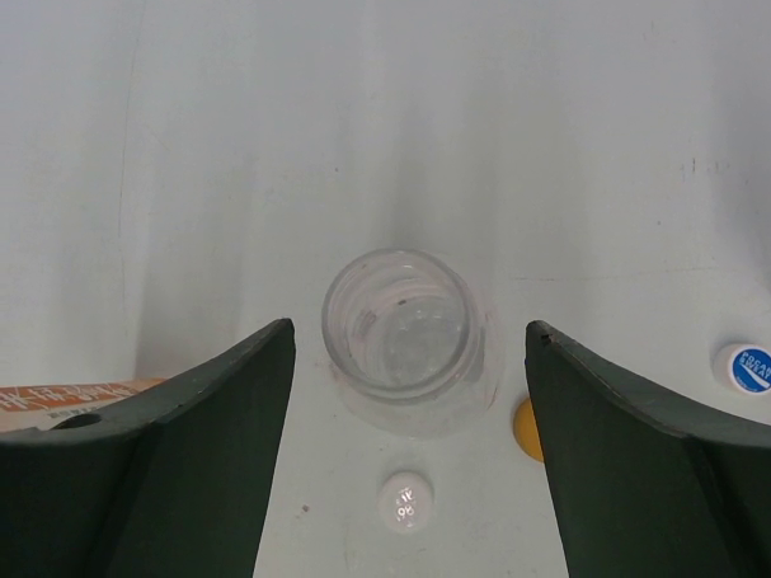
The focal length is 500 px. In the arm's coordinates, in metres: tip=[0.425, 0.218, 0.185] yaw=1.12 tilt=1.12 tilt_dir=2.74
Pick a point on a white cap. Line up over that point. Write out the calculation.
White cap: at (404, 498)
Going straight down, the gripper lands at: (438, 364)
Offset right in the image ≈ -0.022 m
Offset up in the image ≈ -0.078 m
Image right, in the arm's axes = (cos(yaw), sin(yaw)) = (cos(1.12), sin(1.12)) = (0.436, 0.900)
Image up, in the arm's axes = (-sin(yaw), cos(yaw)) = (-0.900, 0.436)
Move = offset right * image right + offset up * image up = -0.022 * (0.436, 0.900) + (-0.078) * (-0.900, 0.436) = (0.061, -0.054) m
New position = tip + move = (0.425, 0.218) + (0.061, -0.054) = (0.486, 0.164) m
Distance to move = sqrt(0.061^2 + (-0.054)^2) = 0.081 m
Lined up already (within 0.02 m)? 0.081 >= 0.02, so no
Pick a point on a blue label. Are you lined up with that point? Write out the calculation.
Blue label: at (755, 367)
Going straight down, the gripper lands at: (438, 364)
Offset right in the image ≈ 0.182 m
Offset up in the image ≈ -0.004 m
Image right, in the arm's axes = (cos(yaw), sin(yaw)) = (cos(1.12), sin(1.12)) = (0.436, 0.900)
Image up, in the arm's axes = (-sin(yaw), cos(yaw)) = (-0.900, 0.436)
Move = offset right * image right + offset up * image up = 0.182 * (0.436, 0.900) + (-0.004) * (-0.900, 0.436) = (0.083, 0.162) m
New position = tip + move = (0.425, 0.218) + (0.083, 0.162) = (0.508, 0.380) m
Distance to move = sqrt(0.083^2 + 0.162^2) = 0.182 m
Lined up (within 0.02 m)? 0.182 >= 0.02, so no
